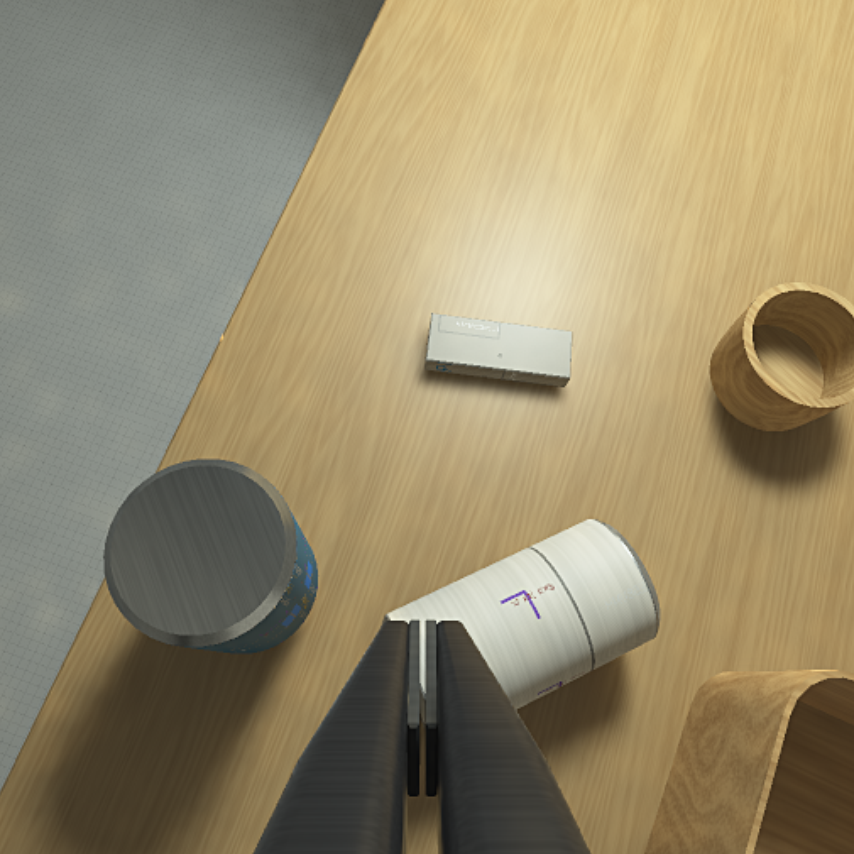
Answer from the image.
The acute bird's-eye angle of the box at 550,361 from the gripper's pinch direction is 6 degrees.
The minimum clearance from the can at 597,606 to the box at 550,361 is 0.089 m.
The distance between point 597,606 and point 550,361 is 0.153 m.
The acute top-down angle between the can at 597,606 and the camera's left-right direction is 25 degrees.
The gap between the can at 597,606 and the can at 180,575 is 0.038 m.
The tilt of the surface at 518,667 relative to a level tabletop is 26 degrees.
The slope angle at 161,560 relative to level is 0 degrees.
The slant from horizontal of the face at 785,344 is 0 degrees.
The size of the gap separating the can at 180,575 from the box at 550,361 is 0.119 m.
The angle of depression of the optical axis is 70 degrees.
